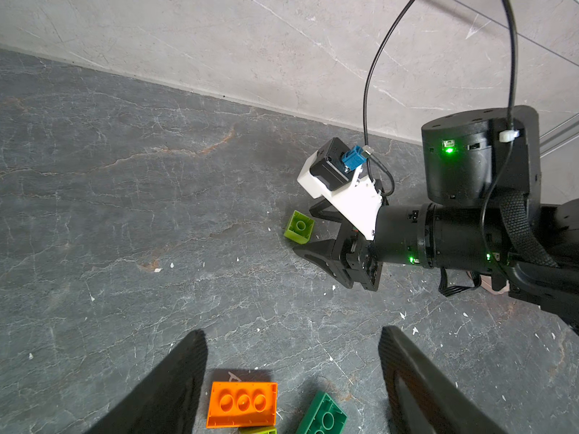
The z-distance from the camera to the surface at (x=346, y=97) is 17.8 inches.
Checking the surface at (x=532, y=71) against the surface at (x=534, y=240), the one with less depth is the surface at (x=534, y=240).
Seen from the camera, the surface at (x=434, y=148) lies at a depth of 7.2 inches.
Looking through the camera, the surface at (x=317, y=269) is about 13.1 inches away.
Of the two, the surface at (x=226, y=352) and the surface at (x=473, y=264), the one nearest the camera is the surface at (x=473, y=264).
